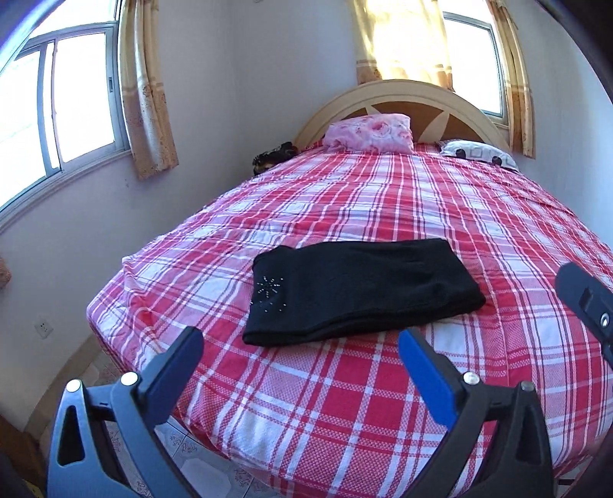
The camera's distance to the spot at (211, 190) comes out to 158.2cm.
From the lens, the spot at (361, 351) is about 21.6cm away.
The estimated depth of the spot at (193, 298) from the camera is 31.3cm.
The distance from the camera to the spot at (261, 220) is 49.5cm.
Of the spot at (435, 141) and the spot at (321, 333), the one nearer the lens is the spot at (321, 333).
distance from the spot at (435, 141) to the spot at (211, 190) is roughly 165.7cm
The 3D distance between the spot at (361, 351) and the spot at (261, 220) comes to 36.1cm.
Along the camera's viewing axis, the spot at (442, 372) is 6.7cm out.
